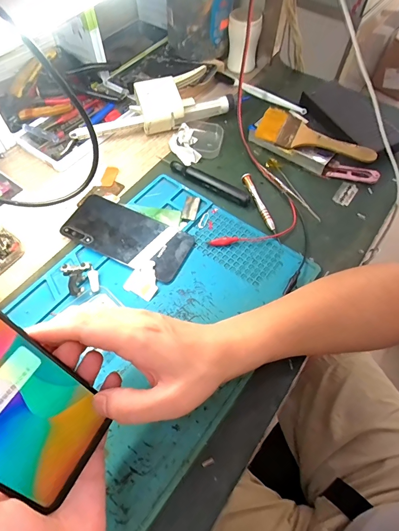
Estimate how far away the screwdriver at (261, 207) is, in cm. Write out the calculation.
Opposite edges: (244, 174), (274, 233)
Physical size across the line of sight ≈ 8.8 cm
Apparent size = √((274 - 244)² + (233 - 174)²) = 66 px
Focal length ≈ 330 px
Depth = focal length · physical size / apparent size = 330 · 8.8 / 66 = 44.0 cm
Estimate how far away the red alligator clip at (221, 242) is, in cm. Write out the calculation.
Opposite edges: (207, 243), (239, 240)
Physical size across the line of sight ≈ 3.9 cm
Apparent size = √((239 - 207)² + (243 - 240)²) = 32 px
Depth = focal length · physical size / apparent size = 330 · 3.9 / 32 = 40.2 cm
